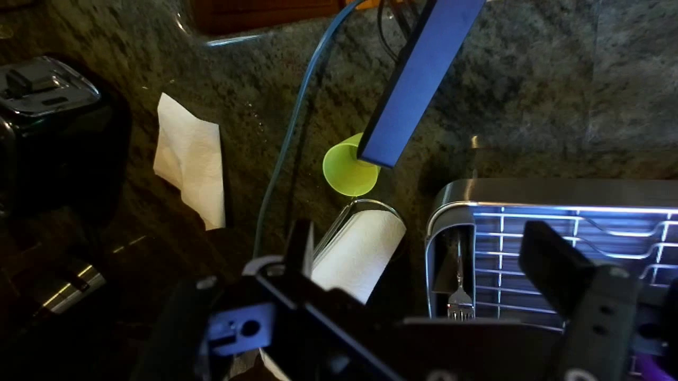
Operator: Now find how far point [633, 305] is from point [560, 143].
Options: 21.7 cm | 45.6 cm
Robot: 45.6 cm
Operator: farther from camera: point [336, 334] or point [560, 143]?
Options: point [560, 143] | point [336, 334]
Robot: point [560, 143]
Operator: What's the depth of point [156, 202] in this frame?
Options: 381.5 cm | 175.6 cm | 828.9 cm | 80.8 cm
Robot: 80.8 cm
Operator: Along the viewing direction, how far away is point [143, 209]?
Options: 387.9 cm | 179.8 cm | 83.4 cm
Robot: 83.4 cm
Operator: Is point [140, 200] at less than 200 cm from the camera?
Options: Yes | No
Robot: Yes
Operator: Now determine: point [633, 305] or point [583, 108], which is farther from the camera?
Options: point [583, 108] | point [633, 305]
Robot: point [583, 108]
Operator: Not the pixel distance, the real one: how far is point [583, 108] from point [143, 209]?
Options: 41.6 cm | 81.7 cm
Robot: 81.7 cm
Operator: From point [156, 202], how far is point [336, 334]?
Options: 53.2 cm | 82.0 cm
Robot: 82.0 cm
